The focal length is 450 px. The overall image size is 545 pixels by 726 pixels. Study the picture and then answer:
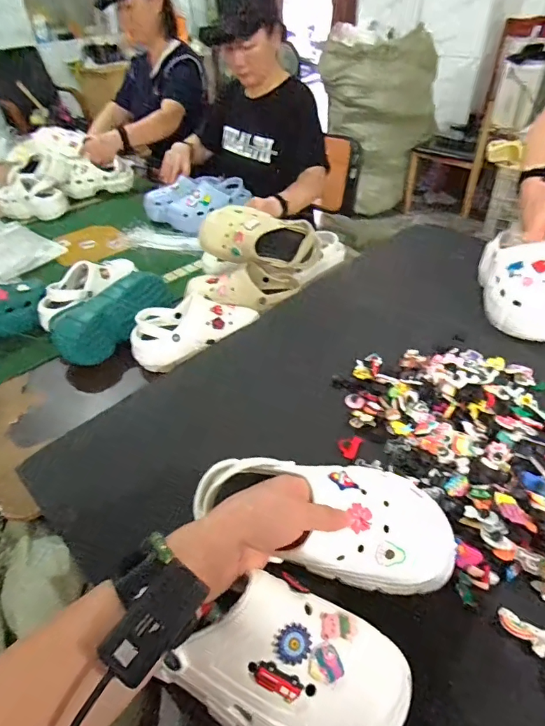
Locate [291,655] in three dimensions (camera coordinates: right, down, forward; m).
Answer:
(0.014, 0.212, 0.320)

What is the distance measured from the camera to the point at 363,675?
31.9 cm

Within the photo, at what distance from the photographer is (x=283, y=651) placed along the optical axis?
1.050 feet

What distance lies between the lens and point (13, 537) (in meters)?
0.625

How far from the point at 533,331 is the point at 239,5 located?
3.490ft

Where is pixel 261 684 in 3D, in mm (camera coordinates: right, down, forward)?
(-8, 231, 315)

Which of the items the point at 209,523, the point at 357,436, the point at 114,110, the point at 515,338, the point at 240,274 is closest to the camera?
the point at 209,523

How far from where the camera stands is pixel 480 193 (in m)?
2.477

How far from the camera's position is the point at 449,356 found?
69.3 centimetres

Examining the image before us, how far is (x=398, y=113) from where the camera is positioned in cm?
237.2

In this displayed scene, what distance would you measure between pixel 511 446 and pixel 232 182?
109.6 centimetres

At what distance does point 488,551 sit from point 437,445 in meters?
0.135

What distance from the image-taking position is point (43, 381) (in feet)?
2.717

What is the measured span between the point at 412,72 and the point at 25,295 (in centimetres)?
223.9

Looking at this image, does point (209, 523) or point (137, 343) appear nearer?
point (209, 523)

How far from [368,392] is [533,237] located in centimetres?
39.2

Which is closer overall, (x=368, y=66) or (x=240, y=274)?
(x=240, y=274)

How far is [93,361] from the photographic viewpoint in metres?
0.872

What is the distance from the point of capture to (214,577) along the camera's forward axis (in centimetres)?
32.6

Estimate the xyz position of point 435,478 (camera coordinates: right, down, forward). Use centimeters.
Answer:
(19.0, 13.5, 52.1)

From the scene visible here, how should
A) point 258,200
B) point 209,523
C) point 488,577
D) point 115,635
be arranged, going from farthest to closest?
point 258,200
point 488,577
point 209,523
point 115,635

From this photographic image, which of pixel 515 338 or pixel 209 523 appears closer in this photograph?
pixel 209 523

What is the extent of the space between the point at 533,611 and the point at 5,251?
1252mm
